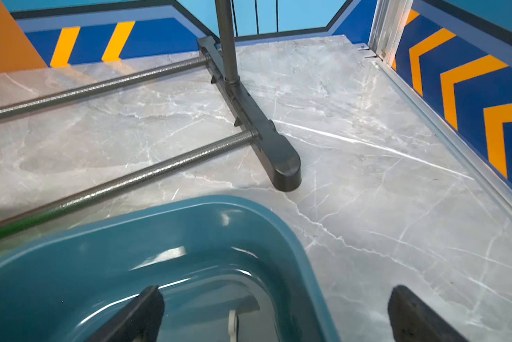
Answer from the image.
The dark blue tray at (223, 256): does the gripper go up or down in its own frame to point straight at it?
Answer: Go down.
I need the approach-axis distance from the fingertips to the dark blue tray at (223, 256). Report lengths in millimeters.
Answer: Approx. 53 mm.
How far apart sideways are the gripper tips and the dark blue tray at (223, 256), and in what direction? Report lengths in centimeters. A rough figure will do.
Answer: It's 4 cm to the left.
